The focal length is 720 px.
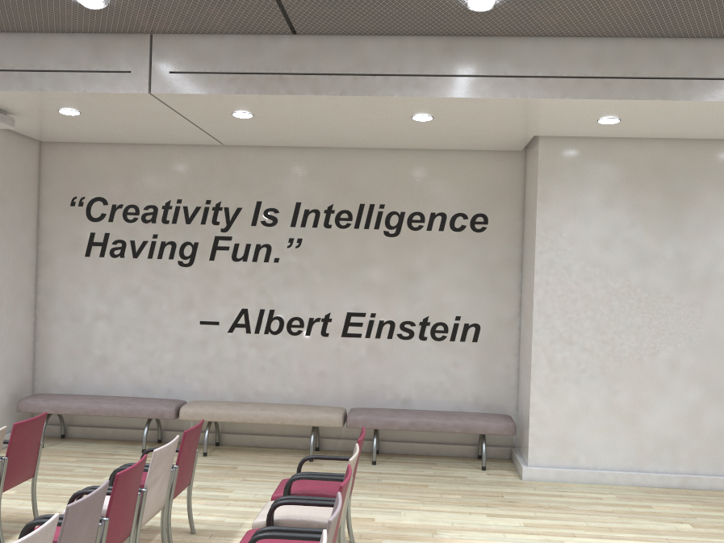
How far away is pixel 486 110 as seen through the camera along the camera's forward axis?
20.5ft

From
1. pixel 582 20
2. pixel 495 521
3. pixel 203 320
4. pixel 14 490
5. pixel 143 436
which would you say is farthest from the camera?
pixel 203 320

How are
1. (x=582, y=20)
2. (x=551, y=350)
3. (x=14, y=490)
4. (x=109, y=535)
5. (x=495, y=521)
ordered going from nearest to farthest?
(x=109, y=535) < (x=582, y=20) < (x=495, y=521) < (x=14, y=490) < (x=551, y=350)

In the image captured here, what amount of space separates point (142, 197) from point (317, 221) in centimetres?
211

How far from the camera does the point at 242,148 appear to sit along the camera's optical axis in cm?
841

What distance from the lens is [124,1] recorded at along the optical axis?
17.6 feet

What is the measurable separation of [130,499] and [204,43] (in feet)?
12.2

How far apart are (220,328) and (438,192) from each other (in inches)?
118

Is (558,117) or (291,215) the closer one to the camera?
(558,117)

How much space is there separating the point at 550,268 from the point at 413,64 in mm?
2641

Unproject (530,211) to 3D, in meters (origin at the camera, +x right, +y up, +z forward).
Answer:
(1.81, 0.64, 7.69)

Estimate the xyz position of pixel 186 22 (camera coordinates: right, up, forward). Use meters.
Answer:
(-1.41, 1.99, 5.77)

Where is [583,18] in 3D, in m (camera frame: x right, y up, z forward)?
(1.66, 1.89, 5.39)

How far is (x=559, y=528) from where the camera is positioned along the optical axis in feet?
19.1

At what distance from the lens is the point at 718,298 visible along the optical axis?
7159mm

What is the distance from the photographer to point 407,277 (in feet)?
27.1

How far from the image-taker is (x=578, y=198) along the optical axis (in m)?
7.28

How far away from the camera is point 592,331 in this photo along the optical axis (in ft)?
23.8

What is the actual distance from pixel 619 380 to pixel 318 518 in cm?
403

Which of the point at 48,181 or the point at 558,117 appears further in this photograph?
the point at 48,181

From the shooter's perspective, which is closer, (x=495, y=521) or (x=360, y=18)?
(x=360, y=18)

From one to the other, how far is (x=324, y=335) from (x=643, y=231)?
3.64 meters

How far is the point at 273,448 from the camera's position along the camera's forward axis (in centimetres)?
827
